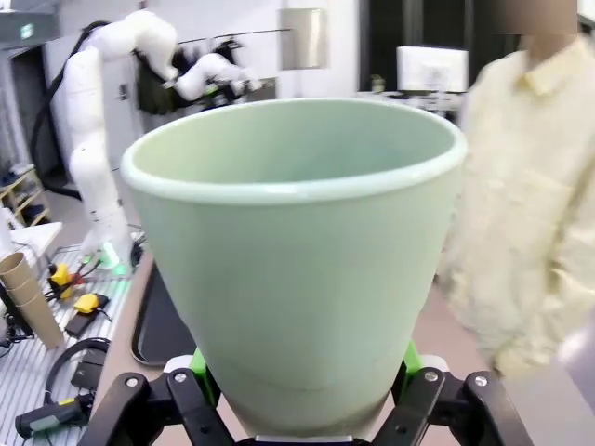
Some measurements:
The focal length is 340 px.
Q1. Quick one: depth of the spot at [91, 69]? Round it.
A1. About 0.68 m.

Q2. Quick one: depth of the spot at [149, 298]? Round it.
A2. About 0.60 m.

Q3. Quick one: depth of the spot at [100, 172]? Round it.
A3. About 0.79 m.

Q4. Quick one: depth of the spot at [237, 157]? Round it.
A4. About 0.11 m.

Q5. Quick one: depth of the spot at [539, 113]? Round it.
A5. About 0.47 m.

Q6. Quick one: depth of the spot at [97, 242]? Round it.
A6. About 0.88 m.

